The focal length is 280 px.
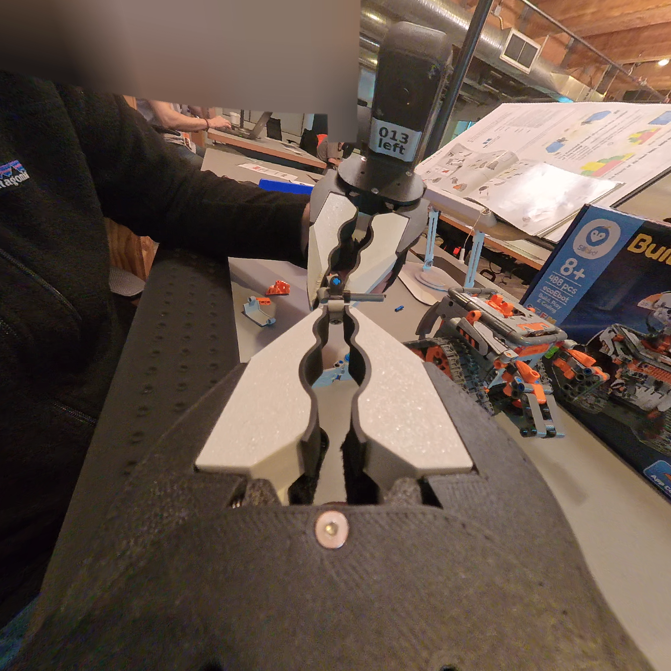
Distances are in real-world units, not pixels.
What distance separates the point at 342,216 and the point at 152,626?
216 mm

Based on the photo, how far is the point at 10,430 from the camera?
0.198 meters

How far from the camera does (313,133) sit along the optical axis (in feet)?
13.555

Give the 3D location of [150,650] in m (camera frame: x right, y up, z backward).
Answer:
(-0.025, -0.042, -0.037)

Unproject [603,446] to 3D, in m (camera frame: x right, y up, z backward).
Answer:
(0.315, -0.131, -0.331)

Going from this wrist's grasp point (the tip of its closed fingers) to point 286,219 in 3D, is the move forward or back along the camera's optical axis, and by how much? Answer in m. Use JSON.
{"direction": "forward", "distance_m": 0.206}

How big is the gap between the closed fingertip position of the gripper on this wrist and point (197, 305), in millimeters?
236

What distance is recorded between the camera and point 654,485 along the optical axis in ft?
0.974

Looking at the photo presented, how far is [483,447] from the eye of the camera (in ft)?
0.223

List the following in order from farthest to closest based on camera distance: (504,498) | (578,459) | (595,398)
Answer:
(595,398), (578,459), (504,498)

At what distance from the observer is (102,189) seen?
0.330 m

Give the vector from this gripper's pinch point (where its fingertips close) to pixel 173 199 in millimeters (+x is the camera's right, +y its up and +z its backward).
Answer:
(-215, 166, -222)

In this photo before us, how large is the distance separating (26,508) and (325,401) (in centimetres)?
24.6

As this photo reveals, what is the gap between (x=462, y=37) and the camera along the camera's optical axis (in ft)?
14.004

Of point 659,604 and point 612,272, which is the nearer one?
point 659,604

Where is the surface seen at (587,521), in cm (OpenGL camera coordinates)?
(22.0, -16.2, -24.5)

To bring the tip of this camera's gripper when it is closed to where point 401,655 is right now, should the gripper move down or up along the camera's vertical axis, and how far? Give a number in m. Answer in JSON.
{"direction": "down", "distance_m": 0.057}

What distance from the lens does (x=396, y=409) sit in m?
0.078

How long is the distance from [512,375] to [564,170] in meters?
0.419

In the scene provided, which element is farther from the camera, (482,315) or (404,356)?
(482,315)

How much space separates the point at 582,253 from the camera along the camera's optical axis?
0.347 meters

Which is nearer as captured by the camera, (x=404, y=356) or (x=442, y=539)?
(x=442, y=539)

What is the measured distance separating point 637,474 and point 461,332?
0.872 feet

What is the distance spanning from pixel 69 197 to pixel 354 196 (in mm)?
254

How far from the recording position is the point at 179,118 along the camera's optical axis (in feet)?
5.997

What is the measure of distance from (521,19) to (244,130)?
5.199 metres

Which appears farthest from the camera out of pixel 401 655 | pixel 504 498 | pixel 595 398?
pixel 595 398
